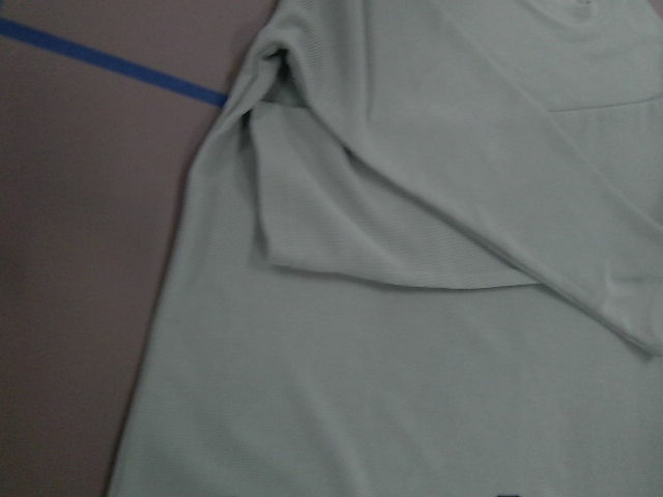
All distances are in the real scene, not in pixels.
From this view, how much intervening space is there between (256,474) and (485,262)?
23.3cm

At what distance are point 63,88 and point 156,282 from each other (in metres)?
0.122

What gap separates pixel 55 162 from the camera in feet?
0.884

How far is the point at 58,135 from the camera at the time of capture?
271 millimetres

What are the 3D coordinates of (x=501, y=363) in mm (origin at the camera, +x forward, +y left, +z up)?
(389, -137, -91)

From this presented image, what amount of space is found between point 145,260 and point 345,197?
0.139 metres

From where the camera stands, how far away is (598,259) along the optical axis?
0.446 m

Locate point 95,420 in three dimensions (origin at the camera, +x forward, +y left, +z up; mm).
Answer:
(265, 130, -94)

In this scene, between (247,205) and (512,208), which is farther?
(512,208)

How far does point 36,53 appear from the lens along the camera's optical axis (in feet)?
0.881

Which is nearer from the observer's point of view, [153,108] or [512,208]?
[153,108]

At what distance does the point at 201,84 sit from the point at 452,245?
0.711 feet

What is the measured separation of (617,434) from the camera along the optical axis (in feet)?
1.435

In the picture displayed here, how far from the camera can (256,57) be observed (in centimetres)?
31.6

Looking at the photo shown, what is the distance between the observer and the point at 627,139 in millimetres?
485

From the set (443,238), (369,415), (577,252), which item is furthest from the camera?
(577,252)

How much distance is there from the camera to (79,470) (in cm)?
25.9

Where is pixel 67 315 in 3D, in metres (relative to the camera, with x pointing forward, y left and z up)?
(0.265, 0.145, -0.035)

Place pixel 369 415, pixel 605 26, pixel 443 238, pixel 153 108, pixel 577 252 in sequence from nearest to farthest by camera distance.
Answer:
pixel 153 108 → pixel 369 415 → pixel 443 238 → pixel 577 252 → pixel 605 26

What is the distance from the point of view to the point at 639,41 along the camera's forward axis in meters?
0.516

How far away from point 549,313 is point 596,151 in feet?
0.557

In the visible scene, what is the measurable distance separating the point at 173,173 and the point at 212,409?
0.146 metres

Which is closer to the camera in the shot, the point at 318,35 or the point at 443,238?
the point at 318,35
